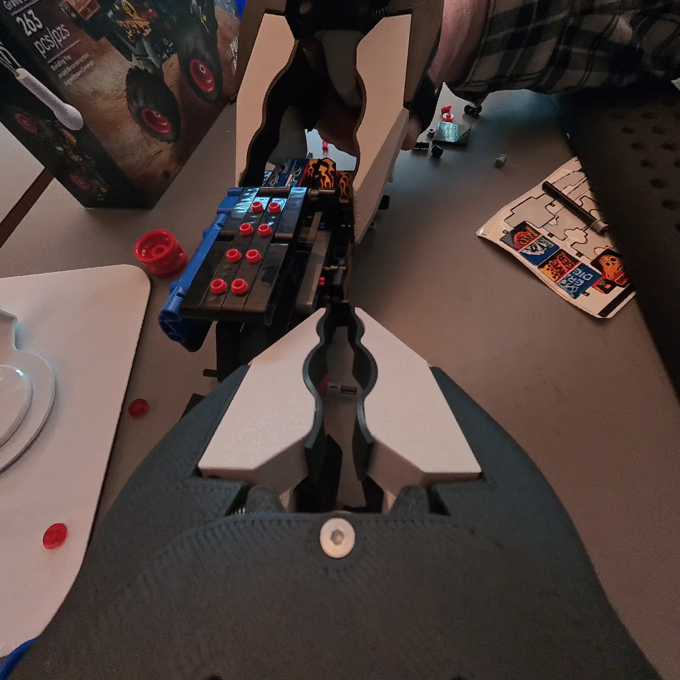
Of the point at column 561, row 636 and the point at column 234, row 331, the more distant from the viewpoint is the point at column 234, row 331.
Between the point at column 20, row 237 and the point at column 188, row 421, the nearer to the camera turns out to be the point at column 188, row 421.
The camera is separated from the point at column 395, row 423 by 0.075 m.
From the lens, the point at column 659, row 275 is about 0.180 m away.
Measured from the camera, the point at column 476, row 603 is 0.042 m away.
